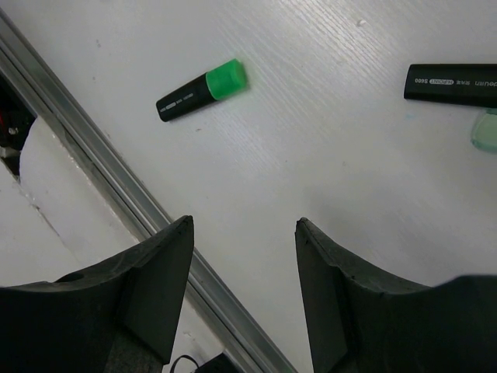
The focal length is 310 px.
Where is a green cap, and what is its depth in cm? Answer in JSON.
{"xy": [227, 79], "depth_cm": 26.9}
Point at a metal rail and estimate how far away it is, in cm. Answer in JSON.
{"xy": [249, 346], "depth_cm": 35.9}
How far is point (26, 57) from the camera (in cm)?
41.3
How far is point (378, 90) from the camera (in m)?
0.23
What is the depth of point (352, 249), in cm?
27.1
